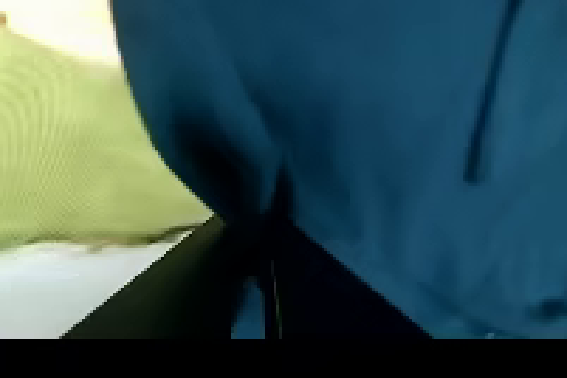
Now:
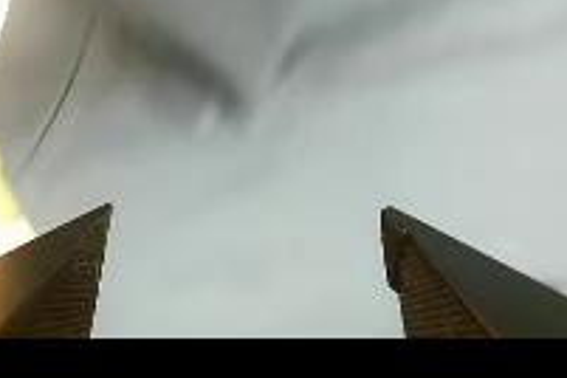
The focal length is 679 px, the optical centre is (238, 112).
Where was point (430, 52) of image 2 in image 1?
out of view
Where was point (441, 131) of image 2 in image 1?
out of view
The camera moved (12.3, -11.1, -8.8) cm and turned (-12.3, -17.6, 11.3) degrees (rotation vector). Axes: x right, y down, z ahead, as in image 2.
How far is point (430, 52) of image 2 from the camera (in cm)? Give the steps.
In image 1: out of view, so can't triangulate
Depth ≈ 27.1 cm
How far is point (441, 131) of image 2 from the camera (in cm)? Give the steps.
In image 1: out of view, so can't triangulate
Depth ≈ 30.1 cm
